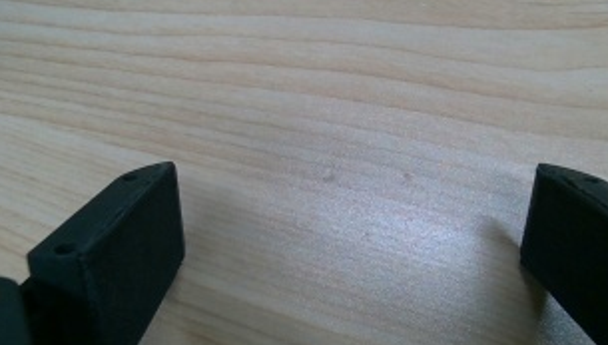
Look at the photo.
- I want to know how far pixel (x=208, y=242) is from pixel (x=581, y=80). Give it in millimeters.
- Around 130 millimeters.
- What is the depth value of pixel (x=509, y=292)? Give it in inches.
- That's 4.4 inches.
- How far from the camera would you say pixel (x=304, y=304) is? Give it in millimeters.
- 112 millimeters.
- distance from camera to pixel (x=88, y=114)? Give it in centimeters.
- The depth is 14.2 centimeters.
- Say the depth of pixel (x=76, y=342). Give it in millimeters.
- About 67 millimeters from the camera.
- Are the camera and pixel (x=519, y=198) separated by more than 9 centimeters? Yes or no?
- yes
